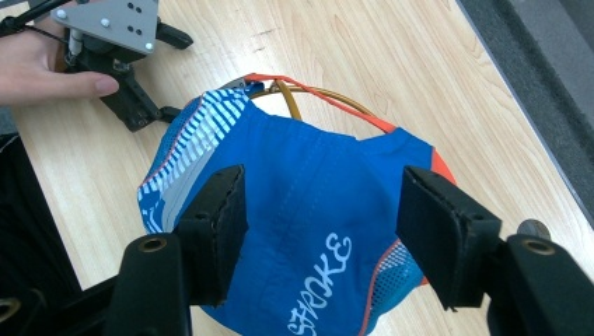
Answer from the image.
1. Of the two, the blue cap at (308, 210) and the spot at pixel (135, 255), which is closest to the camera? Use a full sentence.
Looking at the blue cap at (308, 210) and the spot at pixel (135, 255), what sits nearer the lens is the spot at pixel (135, 255).
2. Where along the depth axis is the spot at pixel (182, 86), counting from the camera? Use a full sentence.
From the viewpoint of this photo, the spot at pixel (182, 86) is 373 millimetres away.
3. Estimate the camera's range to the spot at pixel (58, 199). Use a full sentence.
The spot at pixel (58, 199) appears at a camera distance of 335 millimetres.
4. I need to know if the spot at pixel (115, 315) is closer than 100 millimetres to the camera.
yep
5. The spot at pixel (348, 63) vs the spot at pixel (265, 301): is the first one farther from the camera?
yep
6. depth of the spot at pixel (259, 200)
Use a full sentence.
Relative to the camera, the spot at pixel (259, 200) sits at a depth of 116 millimetres.
